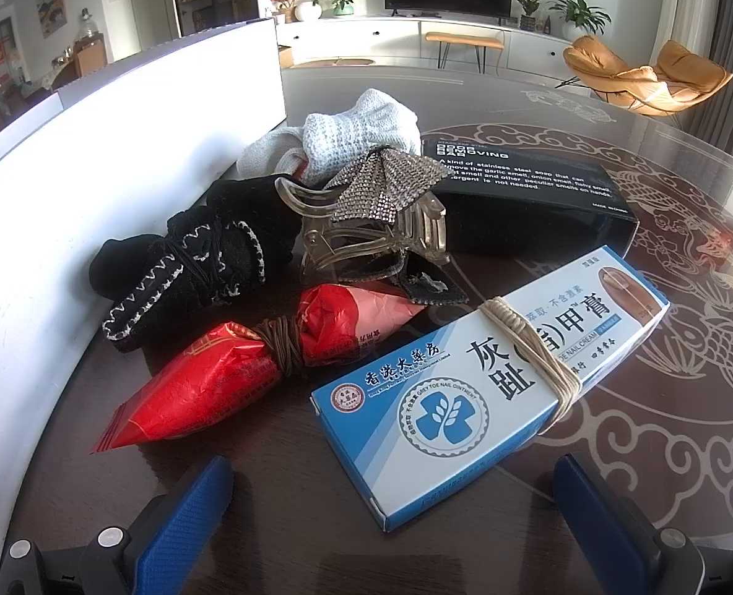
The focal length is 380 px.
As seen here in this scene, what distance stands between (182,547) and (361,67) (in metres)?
0.551

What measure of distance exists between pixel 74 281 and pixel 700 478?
0.899 feet

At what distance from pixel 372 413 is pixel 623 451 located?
3.59 inches

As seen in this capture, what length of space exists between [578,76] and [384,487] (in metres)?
2.183

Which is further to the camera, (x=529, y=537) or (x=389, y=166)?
(x=389, y=166)

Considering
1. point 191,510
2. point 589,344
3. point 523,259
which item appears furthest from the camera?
point 523,259

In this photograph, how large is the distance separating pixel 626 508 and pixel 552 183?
13.8cm

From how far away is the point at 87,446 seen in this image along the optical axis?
113 mm

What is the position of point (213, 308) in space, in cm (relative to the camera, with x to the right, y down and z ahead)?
(-6.7, 0.4, 15.6)

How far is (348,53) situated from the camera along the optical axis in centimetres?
240.2

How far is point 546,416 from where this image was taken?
0.310ft

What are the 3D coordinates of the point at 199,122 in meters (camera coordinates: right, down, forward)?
(-0.104, -0.112, 0.204)

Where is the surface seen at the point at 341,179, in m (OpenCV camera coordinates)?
(-0.010, -0.046, 0.142)

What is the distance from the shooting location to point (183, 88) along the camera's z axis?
0.180 m

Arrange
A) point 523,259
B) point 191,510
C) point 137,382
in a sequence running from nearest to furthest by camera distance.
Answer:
1. point 191,510
2. point 137,382
3. point 523,259

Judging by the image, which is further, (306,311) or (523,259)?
(523,259)

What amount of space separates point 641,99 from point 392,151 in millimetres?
1944

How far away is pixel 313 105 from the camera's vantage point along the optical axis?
342 millimetres

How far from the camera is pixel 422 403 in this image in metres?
0.095

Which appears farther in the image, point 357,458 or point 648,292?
point 648,292

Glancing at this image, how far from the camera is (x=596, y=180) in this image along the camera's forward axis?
0.520 feet

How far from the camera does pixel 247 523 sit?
96mm

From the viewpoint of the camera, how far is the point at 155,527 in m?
0.063
